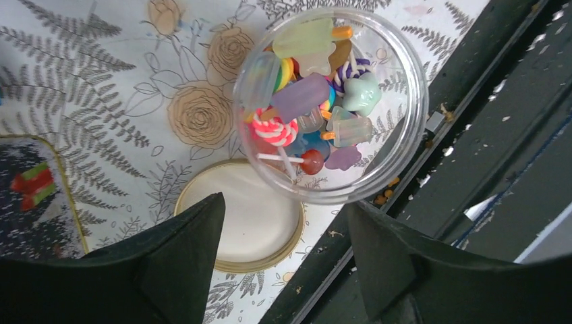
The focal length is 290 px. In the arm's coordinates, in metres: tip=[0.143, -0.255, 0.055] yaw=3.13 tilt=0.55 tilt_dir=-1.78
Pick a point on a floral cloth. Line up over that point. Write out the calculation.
Floral cloth: at (120, 67)
Where the gripper would land: (276, 170)
Error right in the image ≈ -0.087 m
Error up in the image ≈ 0.066 m
Image right, in the arm's axes = (cos(yaw), sin(yaw)) = (cos(3.13), sin(3.13)) = (-1.000, 0.012)
Image up, in the arm's axes = (-sin(yaw), cos(yaw)) = (-0.012, -1.000)
Move = error right · image right + error up · image up = -0.087 · (-1.000, 0.012) + 0.066 · (-0.012, -1.000) = (0.086, -0.067) m
Goal = tip + move = (0.143, -0.255) + (0.086, -0.067) = (0.229, -0.322) m
Length of the move = √(0.086² + (-0.067)²) = 0.109 m
Lined up to begin with (within 0.02 m)? 0.109 ≥ 0.02, so no
